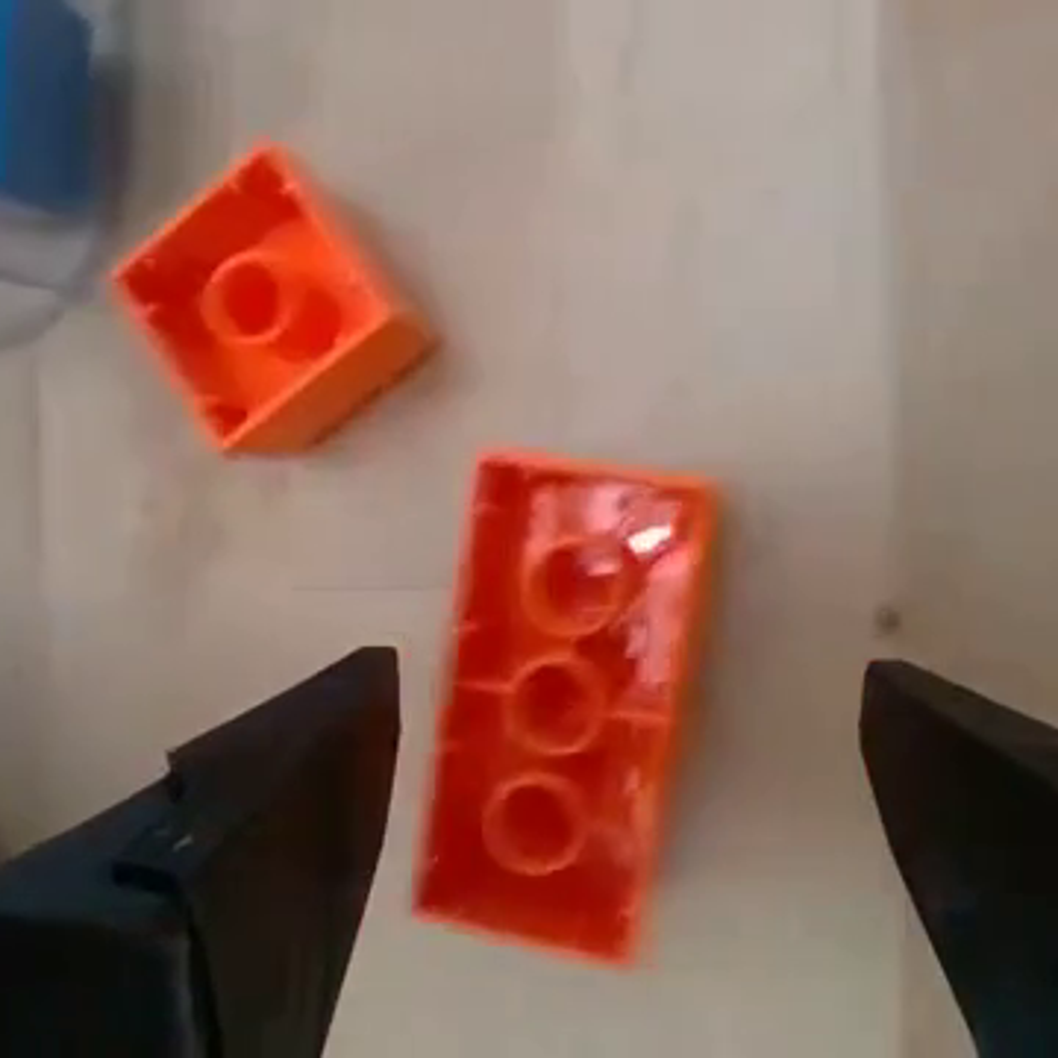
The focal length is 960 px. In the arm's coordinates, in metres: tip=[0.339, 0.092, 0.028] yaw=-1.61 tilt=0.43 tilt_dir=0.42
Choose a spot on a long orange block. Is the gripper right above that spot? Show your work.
Long orange block: pixel (559, 700)
Spot straight below the gripper: (664, 687)
Gap right in the image ≈ -0.014 m
Gap up in the image ≈ -0.002 m
Image right, in the arm's axes = (cos(yaw), sin(yaw)) = (cos(-1.61), sin(-1.61)) = (-0.039, -0.999)
Image up, in the arm's axes = (-sin(yaw), cos(yaw)) = (0.999, -0.039)
Move = gap right × image right + gap up × image up = -0.014 × (-0.039, -0.999) + (-0.002) × (0.999, -0.039) = (-0.001, 0.014) m
Target = tip + move = (0.339, 0.092) + (-0.001, 0.014) = (0.338, 0.106) m
Length of the move = √((-0.001)² + 0.014²) = 0.014 m
Lined up (within 0.02 m)? 0.014 < 0.02, so yes
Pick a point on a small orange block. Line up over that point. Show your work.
Small orange block: pixel (271, 301)
Spot straight below the gripper: (664, 687)
Gap right in the image ≈ -0.056 m
Gap up in the image ≈ 0.055 m
Image right, in the arm's axes = (cos(yaw), sin(yaw)) = (cos(-1.61), sin(-1.61)) = (-0.039, -0.999)
Image up, in the arm's axes = (-sin(yaw), cos(yaw)) = (0.999, -0.039)
Move = gap right × image right + gap up × image up = -0.056 × (-0.039, -0.999) + 0.055 × (0.999, -0.039) = (0.057, 0.054) m
Target = tip + move = (0.339, 0.092) + (0.057, 0.054) = (0.396, 0.146) m
Length of the move = √(0.057² + 0.054²) = 0.079 m
Lined up to begin with (within 0.02 m)? 0.079 ≥ 0.02, so no
